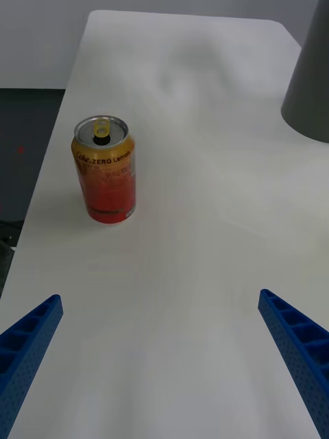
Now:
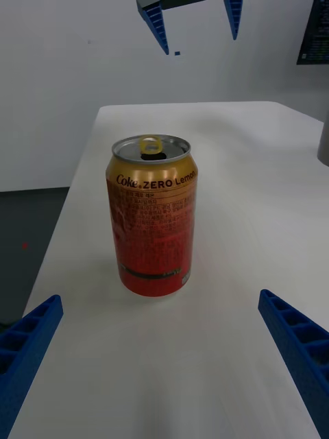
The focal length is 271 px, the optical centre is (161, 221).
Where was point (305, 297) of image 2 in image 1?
[208, 233]
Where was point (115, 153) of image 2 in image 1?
[76, 136]
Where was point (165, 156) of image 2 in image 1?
[109, 140]
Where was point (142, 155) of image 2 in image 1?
[94, 137]
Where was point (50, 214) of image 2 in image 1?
[45, 117]
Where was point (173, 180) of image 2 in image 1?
[112, 159]
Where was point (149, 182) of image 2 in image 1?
[95, 160]
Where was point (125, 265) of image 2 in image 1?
[87, 203]
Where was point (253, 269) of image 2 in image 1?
[181, 210]
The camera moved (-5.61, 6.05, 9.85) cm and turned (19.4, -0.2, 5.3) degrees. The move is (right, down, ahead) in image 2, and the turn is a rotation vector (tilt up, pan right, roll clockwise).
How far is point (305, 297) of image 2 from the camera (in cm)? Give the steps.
Same point in image 1: (208, 233)
Lens distortion: small
With the camera's turn undone = (208, 233) rotated by (-19.4, 0.2, -5.3) degrees = (218, 325)
Parallax in x = 218 - 305 = -87 px
Pixels from centre = 218 - 161 = 57 px
Depth = (focal length * move right - pixels from centre * move ahead) / parallax = (271 * (-5.61) - 57 * 9.85) / (-87) = (-1520.31 - 561.45) / (-87) = -2081.76 / (-87) = 23.9 cm
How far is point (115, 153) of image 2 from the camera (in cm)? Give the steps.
Same point in image 1: (76, 136)
Lens distortion: small
With the camera's turn undone = (76, 136) rotated by (-19.4, 0.2, -5.3) degrees = (77, 238)
Parallax in y = 238 - 153 = 85 px
Pixels from centre = 238 - 221 = 17 px
Depth = (focal length * move down - pixels from centre * move ahead) / parallax = (271 * 6.05 - 17 * 9.85) / 85 = (1639.55 - 167.45) / 85 = 1472.1 / 85 = 17.3 cm
